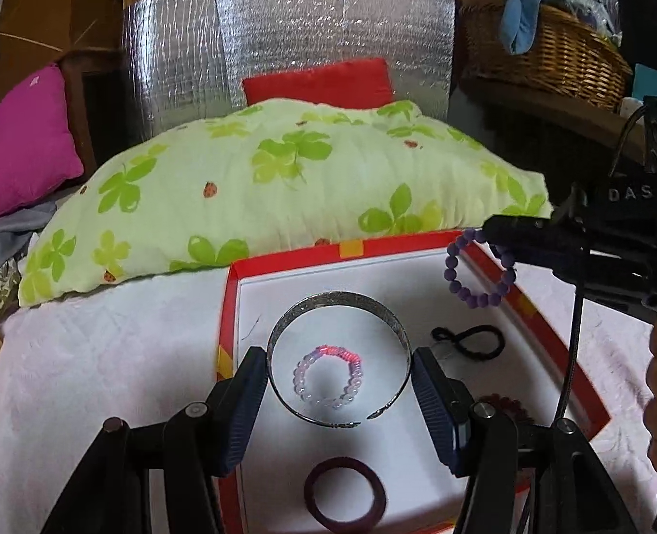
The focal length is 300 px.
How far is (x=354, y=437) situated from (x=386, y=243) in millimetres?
209

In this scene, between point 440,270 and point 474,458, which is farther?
point 440,270

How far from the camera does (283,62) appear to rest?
0.707 metres

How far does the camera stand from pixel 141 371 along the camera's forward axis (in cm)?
21.7

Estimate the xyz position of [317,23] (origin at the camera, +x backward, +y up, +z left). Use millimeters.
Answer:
(-640, 703, 36)

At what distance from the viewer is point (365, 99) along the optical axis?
2.419ft

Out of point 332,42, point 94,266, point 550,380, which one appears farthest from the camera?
point 332,42

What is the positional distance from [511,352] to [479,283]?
0.094 m

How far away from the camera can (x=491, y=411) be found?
71 mm

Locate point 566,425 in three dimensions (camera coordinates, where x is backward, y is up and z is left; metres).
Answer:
(-0.057, -0.047, -0.071)

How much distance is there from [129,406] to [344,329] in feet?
0.665

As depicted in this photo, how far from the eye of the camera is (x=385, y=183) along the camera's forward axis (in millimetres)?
343

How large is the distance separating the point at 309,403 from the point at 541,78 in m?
0.742

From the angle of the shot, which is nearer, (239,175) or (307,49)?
(239,175)

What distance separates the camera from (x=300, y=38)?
667 millimetres

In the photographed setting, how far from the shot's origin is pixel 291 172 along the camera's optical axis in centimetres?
33.1

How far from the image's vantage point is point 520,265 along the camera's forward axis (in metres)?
0.329
